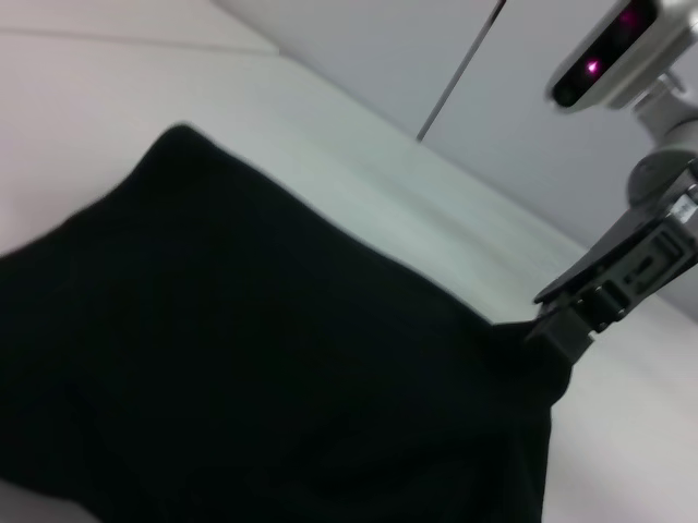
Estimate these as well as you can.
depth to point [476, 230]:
61.6 cm
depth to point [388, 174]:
62.7 cm
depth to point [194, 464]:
21.7 cm
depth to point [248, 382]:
25.9 cm
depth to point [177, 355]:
25.2 cm
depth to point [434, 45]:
78.0 cm
